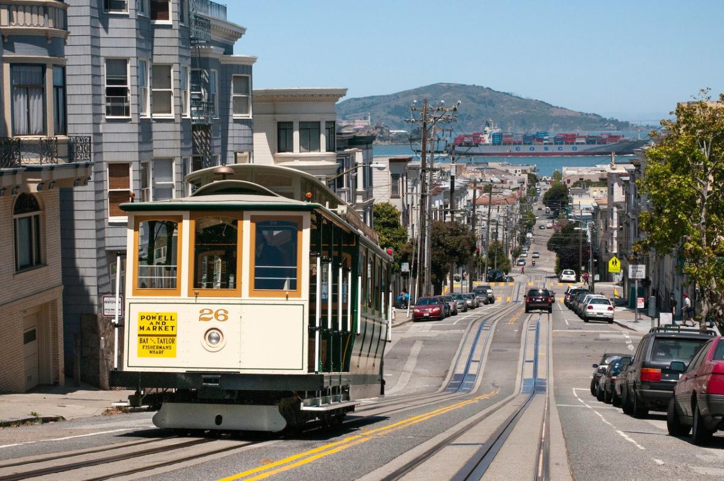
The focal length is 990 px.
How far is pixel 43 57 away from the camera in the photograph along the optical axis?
2327 centimetres

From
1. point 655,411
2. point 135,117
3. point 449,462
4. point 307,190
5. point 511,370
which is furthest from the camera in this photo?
point 511,370

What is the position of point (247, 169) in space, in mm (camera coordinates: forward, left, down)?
(14047, 1635, -1004)

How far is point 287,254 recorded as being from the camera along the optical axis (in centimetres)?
1262

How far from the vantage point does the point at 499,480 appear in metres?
9.93

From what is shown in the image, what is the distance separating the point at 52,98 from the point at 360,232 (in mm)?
11646

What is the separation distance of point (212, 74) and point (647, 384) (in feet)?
77.2

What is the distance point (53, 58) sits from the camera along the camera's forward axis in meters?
23.6

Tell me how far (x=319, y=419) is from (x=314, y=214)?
3.60 metres

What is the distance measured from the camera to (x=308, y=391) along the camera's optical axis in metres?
12.8

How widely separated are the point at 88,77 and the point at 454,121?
148 ft

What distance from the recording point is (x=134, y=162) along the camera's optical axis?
29000 millimetres

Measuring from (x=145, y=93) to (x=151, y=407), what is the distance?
1770cm

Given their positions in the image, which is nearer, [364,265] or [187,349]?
[187,349]

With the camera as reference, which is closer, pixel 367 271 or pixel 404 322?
pixel 367 271

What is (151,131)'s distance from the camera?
3025 cm

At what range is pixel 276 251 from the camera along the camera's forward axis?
41.5ft

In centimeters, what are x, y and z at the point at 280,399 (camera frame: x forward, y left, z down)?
(1274, 105, 206)

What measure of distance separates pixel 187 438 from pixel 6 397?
10159 millimetres

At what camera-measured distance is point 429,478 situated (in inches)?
390

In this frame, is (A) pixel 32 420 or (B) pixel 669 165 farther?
(B) pixel 669 165

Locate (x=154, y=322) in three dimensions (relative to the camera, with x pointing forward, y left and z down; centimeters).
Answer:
(1259, 265, 105)

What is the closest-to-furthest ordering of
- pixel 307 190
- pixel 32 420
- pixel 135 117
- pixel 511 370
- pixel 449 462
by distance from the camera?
1. pixel 449 462
2. pixel 307 190
3. pixel 32 420
4. pixel 135 117
5. pixel 511 370
